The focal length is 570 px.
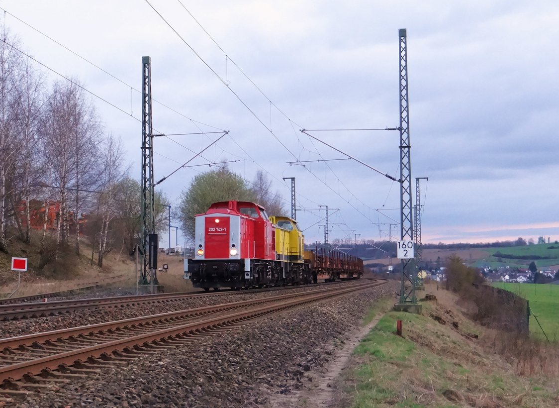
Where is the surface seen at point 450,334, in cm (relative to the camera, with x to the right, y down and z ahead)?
(593, 453, 1975)

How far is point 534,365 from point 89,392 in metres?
13.1

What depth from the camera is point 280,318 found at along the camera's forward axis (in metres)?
15.4

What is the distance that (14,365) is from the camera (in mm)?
6738

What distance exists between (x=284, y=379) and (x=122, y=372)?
100 inches

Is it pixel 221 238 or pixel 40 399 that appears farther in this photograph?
pixel 221 238

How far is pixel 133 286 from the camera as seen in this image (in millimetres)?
27680

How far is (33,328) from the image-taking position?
36.7 ft

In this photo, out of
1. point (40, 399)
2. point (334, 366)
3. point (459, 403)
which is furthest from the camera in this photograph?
point (334, 366)

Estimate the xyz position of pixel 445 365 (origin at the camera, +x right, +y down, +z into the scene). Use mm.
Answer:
(3257, 3171, 11140)

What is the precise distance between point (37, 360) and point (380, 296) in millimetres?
24751

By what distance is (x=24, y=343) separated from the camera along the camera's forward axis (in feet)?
29.7

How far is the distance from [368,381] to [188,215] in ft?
164

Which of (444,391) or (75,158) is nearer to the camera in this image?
(444,391)

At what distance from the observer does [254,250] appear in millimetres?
26921

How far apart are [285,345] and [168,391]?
4934mm

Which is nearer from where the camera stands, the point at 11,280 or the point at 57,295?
the point at 57,295

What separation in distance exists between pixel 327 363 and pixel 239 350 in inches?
68.3

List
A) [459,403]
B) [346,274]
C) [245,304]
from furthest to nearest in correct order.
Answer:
[346,274] → [245,304] → [459,403]

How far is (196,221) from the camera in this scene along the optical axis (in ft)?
86.7

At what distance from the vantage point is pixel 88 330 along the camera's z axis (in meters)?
10.7

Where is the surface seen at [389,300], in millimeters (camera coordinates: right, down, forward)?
(5364, 4711, 27824)

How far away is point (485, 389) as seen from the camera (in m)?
8.84
